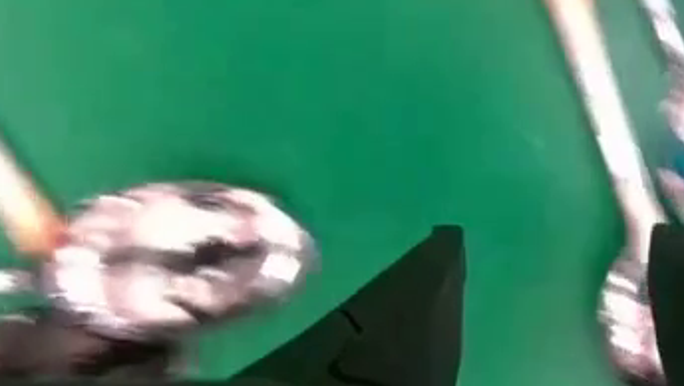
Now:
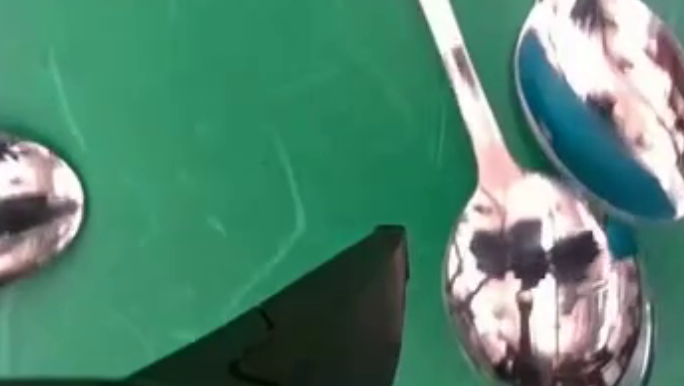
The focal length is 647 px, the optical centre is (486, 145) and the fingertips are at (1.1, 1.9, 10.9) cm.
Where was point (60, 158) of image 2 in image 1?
[283, 211]
